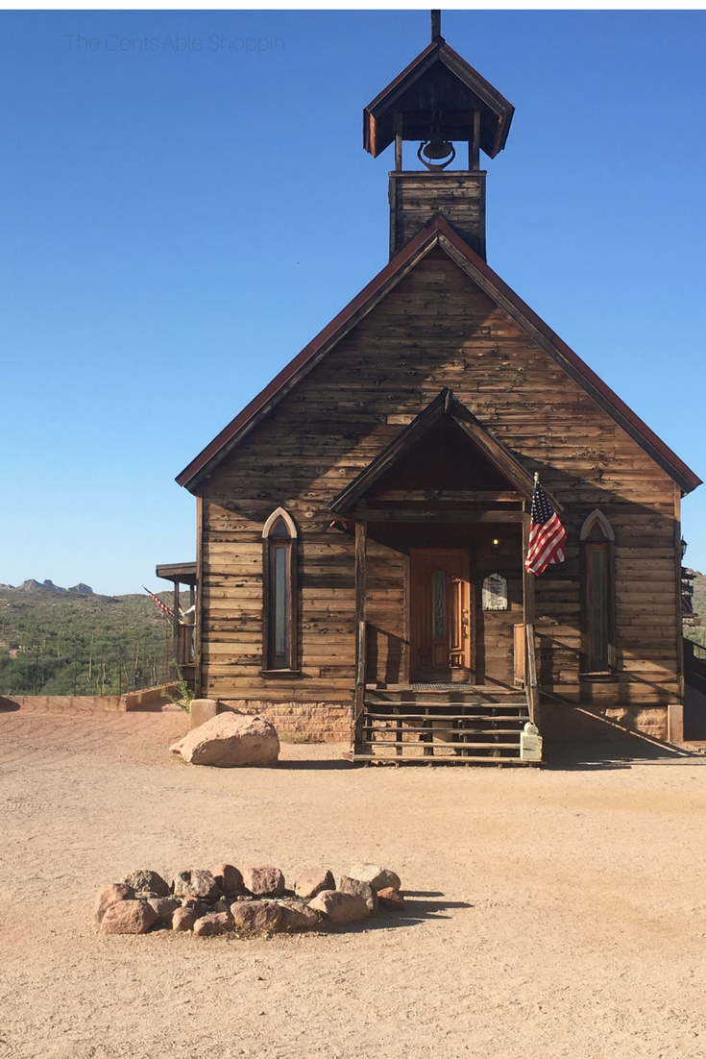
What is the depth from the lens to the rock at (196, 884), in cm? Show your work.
Edge pixels: (173, 886), (220, 891)
True size across the line of sight ≈ 32.9 cm
Apparent size = √((220 − 173)² + (891 − 886)²) = 47 px
Focal length ≈ 950 px
Distance from the camera = focal length × true size ÷ apparent size = 950 × 32.9 ÷ 47 = 665.0 cm
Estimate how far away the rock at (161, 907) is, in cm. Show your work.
Edge pixels: (147, 903), (180, 903)
True size across the line of sight ≈ 22.2 cm
Apparent size = 180 − 147 = 33 px
Distance from the camera = focal length × true size ÷ apparent size = 950 × 22.2 ÷ 33 = 639.1 cm
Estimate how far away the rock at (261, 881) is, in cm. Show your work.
Edge pixels: (242, 881), (284, 881)
True size across the line of sight ≈ 29.6 cm
Apparent size = 284 − 242 = 42 px
Distance from the camera = focal length × true size ÷ apparent size = 950 × 29.6 ÷ 42 = 669.5 cm
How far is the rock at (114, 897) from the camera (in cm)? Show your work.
Edge pixels: (94, 920), (134, 890)
True size across the line of sight ≈ 34.1 cm
Apparent size = √((134 − 94)² + (920 − 890)²) = 50 px
Distance from the camera = focal length × true size ÷ apparent size = 950 × 34.1 ÷ 50 = 647.9 cm
